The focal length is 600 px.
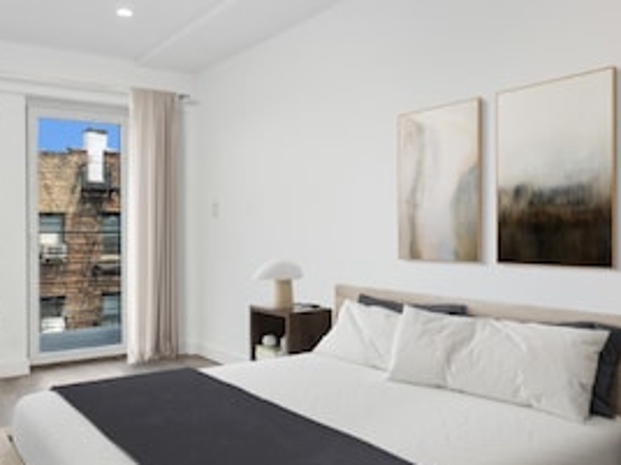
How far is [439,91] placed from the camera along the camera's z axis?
3.45m

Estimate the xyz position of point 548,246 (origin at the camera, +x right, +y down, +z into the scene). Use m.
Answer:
(1.13, 0.07, 2.92)

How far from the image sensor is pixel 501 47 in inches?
123

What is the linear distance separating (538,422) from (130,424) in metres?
1.60

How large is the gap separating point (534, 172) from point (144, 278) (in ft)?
12.2

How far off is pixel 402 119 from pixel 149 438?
7.80ft

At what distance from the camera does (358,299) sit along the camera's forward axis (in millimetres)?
3916

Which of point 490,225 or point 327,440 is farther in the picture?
point 490,225

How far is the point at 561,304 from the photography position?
9.50ft

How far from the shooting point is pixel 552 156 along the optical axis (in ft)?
9.48

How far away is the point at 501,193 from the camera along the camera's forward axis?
3.10 meters

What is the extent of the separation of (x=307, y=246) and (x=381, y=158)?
993 mm

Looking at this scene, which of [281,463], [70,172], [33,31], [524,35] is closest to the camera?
[281,463]

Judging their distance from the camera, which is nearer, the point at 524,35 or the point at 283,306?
the point at 524,35

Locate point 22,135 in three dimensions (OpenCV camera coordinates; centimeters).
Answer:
(-252, -85, 508)

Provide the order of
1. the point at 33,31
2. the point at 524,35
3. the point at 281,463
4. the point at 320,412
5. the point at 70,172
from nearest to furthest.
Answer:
1. the point at 281,463
2. the point at 320,412
3. the point at 524,35
4. the point at 33,31
5. the point at 70,172

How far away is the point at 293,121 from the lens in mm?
4627

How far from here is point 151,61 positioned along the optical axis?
5.44m

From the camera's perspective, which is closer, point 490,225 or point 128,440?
point 128,440

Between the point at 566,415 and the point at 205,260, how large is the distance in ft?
13.0

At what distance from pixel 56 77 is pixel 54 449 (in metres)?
3.87

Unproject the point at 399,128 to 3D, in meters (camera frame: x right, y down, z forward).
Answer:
(0.54, -0.64, 3.68)

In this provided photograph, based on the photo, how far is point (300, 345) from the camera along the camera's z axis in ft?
13.2
